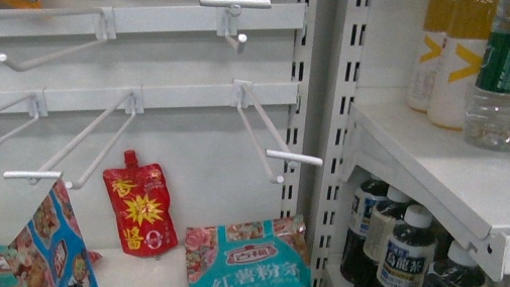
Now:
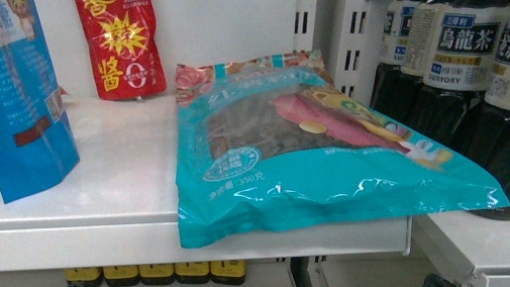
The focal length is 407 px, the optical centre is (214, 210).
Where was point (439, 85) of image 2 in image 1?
[386, 286]
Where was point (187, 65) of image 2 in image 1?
[195, 226]
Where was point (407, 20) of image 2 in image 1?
[369, 209]
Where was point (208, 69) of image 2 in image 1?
[212, 229]
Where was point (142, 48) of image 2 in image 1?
[159, 219]
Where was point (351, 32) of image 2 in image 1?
[328, 199]
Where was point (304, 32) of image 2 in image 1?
[290, 198]
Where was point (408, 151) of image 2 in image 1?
out of view
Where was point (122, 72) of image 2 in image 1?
[143, 237]
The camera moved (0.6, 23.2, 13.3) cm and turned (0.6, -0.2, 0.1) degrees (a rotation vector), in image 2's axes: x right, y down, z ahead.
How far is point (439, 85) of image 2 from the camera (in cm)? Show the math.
In image 1: (386, 286)
Lens distortion: small
Without the rotation = (386, 286) rotated by (-0.6, 0.2, -0.1) degrees = (388, 290)
Parallax in y = 290 - 85 = 205 px
Pixels from centre = 290 - 210 = 80 px
Depth = (focal length * move down - pixels from centre * move ahead) / parallax = (407 * 23.2 - 80 * 13.3) / 205 = (9442.4 - 1064) / 205 = 8378.4 / 205 = 40.9 cm
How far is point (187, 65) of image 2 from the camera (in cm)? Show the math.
In image 1: (195, 226)
Lens distortion: small
Without the rotation = (195, 226) rotated by (-0.6, 0.2, -0.1) degrees = (196, 230)
Parallax in y = 230 - 65 = 165 px
Pixels from centre = 230 - 210 = 20 px
Depth = (focal length * move down - pixels from centre * move ahead) / parallax = (407 * 23.2 - 20 * 13.3) / 165 = (9442.4 - 266) / 165 = 9176.4 / 165 = 55.6 cm
